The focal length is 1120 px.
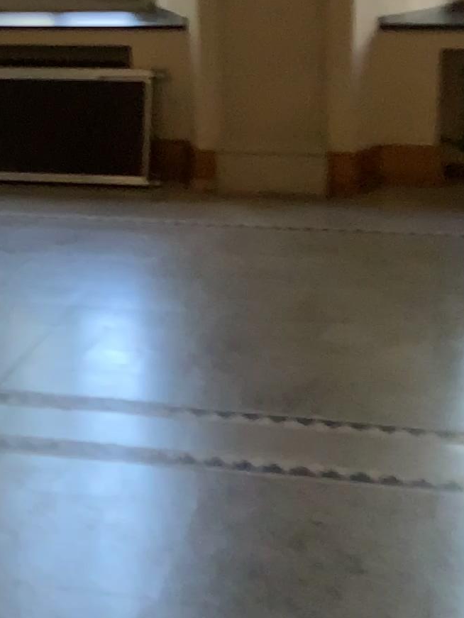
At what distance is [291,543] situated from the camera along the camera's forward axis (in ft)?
9.17

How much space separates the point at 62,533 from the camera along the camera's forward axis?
2.84 metres

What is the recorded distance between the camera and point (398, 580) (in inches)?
104

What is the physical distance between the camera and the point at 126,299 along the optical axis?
4461mm

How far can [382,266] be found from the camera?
15.9ft

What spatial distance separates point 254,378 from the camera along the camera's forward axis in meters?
3.72

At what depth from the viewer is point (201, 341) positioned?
159 inches

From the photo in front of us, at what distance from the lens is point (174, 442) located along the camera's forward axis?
3.29 meters
